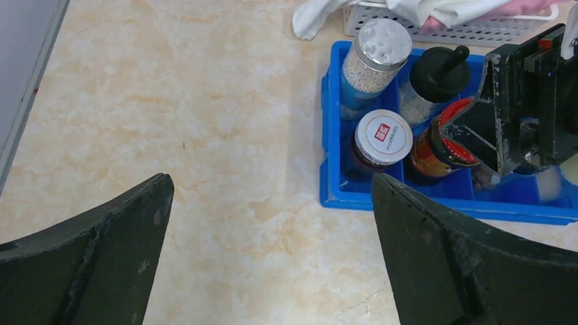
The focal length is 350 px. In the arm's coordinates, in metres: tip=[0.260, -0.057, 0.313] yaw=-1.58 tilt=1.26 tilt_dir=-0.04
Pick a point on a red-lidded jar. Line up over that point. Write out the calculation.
Red-lidded jar: pixel (439, 156)
Where the gripper would land: (250, 244)
Offset right in the image ≈ 0.197 m
Offset up in the image ≈ 0.082 m
Image right, in the arm's axes = (cos(yaw), sin(yaw)) = (cos(-1.58), sin(-1.58)) = (-0.009, -1.000)
Image up, in the arm's axes = (-sin(yaw), cos(yaw)) = (1.000, -0.009)
Move = offset right · image right + offset up · image up = 0.197 · (-0.009, -1.000) + 0.082 · (1.000, -0.009) = (0.080, -0.198) m
Target = tip + move = (0.260, -0.057) + (0.080, -0.198) = (0.340, -0.255) m
Distance to move = √(0.080² + (-0.198)²) = 0.214 m
Already lined up (within 0.02 m)? 0.214 ≥ 0.02, so no
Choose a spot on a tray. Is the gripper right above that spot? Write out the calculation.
Tray: pixel (337, 192)
Where the gripper would land: (250, 244)
Offset right in the image ≈ 0.089 m
Offset up in the image ≈ 0.046 m
Image right, in the arm's axes = (cos(yaw), sin(yaw)) = (cos(-1.58), sin(-1.58)) = (-0.009, -1.000)
Image up, in the arm's axes = (-sin(yaw), cos(yaw)) = (1.000, -0.009)
Move = offset right · image right + offset up · image up = 0.089 · (-0.009, -1.000) + 0.046 · (1.000, -0.009) = (0.045, -0.089) m
Target = tip + move = (0.260, -0.057) + (0.045, -0.089) = (0.305, -0.146) m
Distance to move = √(0.045² + (-0.089)²) = 0.100 m
Lined up (within 0.02 m)? 0.100 ≥ 0.02, so no
